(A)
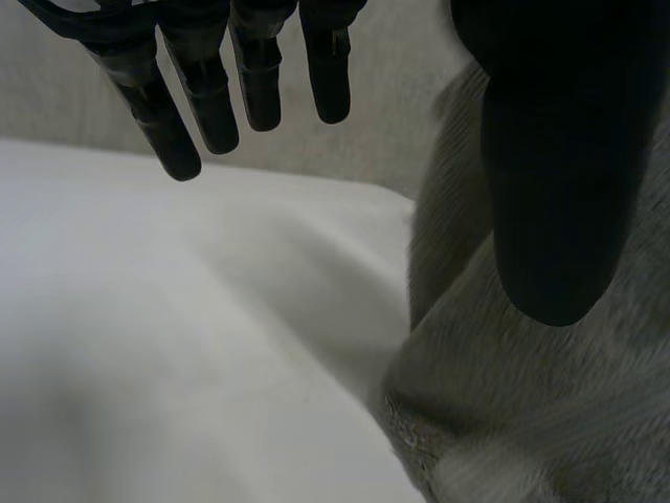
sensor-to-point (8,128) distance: 54.3 cm
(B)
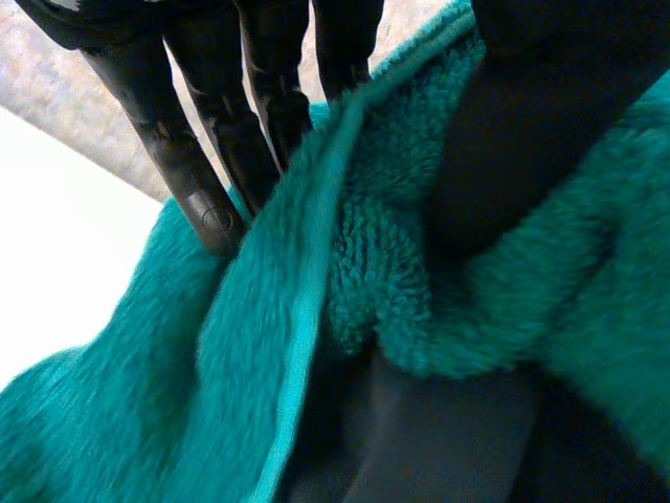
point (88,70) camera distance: 44.4 cm
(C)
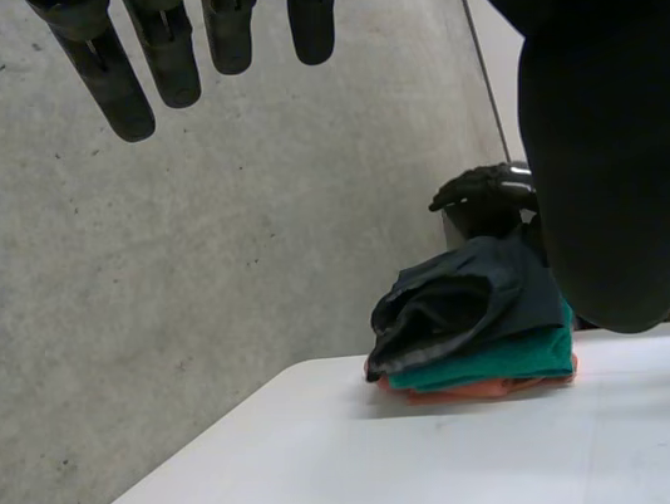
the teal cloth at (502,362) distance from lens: 53.2 cm
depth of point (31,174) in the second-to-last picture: 44.4 cm
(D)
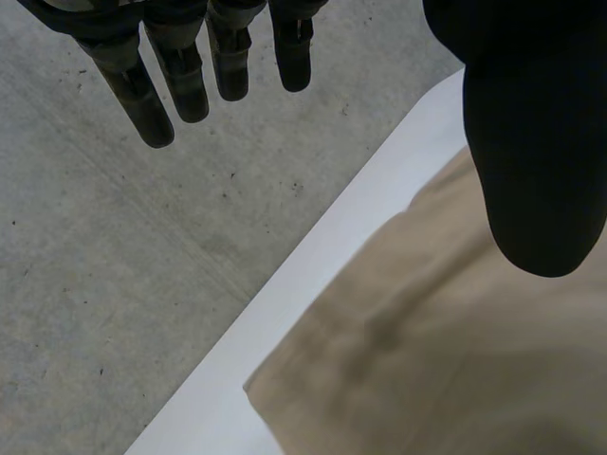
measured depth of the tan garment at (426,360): 24.1 cm
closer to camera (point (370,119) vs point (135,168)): Point (135,168)
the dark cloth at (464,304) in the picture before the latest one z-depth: 53.4 cm
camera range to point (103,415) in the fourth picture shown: 50.3 cm
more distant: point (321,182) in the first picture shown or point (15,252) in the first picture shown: Point (321,182) in the first picture shown
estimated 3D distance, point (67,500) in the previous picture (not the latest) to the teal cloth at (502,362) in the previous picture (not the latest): 53.1 cm
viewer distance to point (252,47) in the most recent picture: 68.3 cm
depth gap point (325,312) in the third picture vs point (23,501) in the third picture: 53.1 cm
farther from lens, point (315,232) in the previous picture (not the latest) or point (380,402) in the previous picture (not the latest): Point (315,232) in the previous picture (not the latest)
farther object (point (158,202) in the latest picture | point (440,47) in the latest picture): Point (440,47) in the latest picture
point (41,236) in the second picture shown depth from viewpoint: 44.5 cm
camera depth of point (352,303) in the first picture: 38.3 cm
